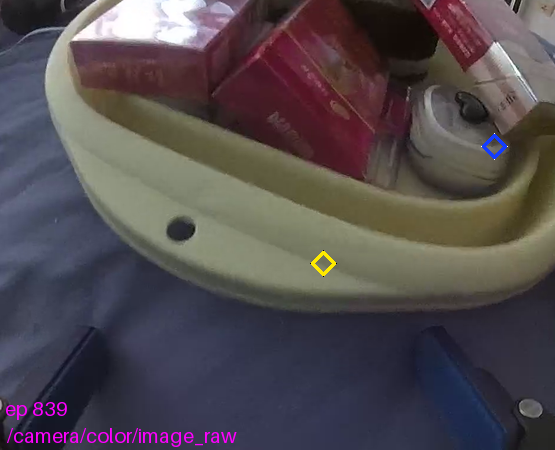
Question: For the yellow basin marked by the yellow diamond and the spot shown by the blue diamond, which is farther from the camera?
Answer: spot shown by the blue diamond

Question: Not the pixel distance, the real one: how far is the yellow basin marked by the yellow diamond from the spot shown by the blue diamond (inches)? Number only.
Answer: 3.2

